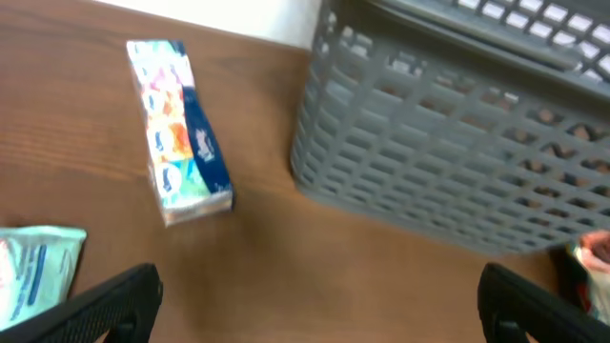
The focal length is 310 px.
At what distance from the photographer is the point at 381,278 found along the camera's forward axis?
374 millimetres

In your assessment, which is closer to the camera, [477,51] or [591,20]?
[477,51]

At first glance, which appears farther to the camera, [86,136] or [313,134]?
[86,136]

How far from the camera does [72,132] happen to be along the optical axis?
37.4cm

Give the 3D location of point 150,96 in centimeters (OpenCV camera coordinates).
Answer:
(-18.4, -8.8, 36.1)

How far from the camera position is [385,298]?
14.22 inches

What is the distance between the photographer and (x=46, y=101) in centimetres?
38.9

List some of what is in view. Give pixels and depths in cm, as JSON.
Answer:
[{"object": "small teal soft packet", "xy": [33, 272], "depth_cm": 24.6}]

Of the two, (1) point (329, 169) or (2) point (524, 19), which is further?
(2) point (524, 19)

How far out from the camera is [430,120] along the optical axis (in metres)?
0.244

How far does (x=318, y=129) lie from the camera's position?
0.964ft

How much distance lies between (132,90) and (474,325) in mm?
549

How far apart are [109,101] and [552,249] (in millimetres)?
679

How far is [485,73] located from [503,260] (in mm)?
355

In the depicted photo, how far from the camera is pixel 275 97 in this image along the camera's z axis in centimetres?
51.5

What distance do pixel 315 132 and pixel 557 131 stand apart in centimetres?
19.3

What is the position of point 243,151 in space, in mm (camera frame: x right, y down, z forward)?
(-87, -27, 429)

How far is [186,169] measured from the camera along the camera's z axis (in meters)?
0.321
